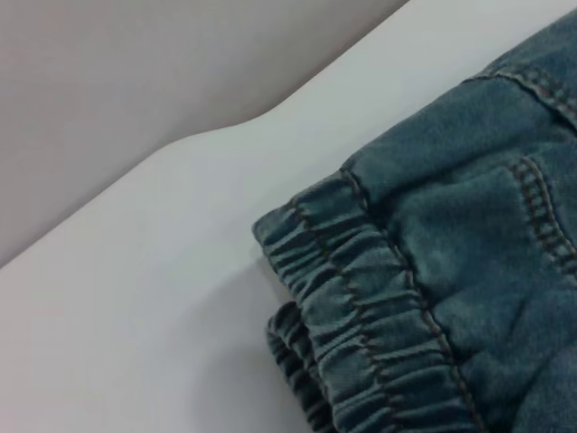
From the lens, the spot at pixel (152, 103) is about 307 millimeters away.
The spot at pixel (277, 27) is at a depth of 327 millimeters.
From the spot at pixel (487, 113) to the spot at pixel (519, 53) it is 37 millimeters.
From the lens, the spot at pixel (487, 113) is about 254 millimeters away.
